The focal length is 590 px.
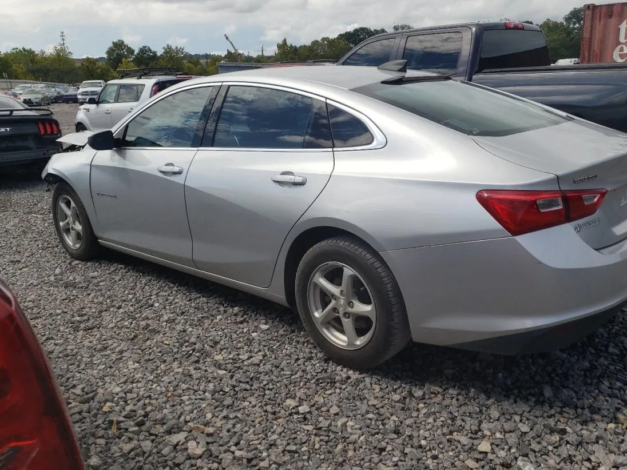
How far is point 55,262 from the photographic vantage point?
17.1 ft

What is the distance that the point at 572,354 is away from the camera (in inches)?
123

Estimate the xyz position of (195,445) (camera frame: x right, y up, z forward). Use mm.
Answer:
(-519, -929, 2622)

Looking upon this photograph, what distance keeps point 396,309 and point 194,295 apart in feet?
6.37

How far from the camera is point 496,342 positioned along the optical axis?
2549 mm

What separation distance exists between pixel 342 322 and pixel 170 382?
964 mm

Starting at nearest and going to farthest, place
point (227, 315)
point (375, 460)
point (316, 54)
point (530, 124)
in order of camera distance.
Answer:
point (375, 460) < point (530, 124) < point (227, 315) < point (316, 54)

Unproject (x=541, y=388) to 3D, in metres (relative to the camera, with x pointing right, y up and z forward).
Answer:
(1.12, -0.75, 2.84)

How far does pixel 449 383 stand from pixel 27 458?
2.19 metres

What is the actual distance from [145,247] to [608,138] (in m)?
3.08

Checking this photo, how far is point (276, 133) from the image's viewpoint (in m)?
3.38

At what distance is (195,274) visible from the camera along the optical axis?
3977 mm

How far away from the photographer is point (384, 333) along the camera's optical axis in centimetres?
283

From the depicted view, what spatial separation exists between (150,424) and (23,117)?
746cm

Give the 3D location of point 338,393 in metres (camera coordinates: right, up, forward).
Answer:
(0.13, -0.79, 2.93)

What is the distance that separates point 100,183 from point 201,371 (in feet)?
6.60

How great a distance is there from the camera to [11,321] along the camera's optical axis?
1.23m

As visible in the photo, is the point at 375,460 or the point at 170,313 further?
the point at 170,313

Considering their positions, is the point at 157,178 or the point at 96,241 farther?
the point at 96,241

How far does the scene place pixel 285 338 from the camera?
3.53 meters

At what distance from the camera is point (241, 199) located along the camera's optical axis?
3368mm

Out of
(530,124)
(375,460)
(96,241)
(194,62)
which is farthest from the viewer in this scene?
(194,62)

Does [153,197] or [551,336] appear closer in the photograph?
[551,336]
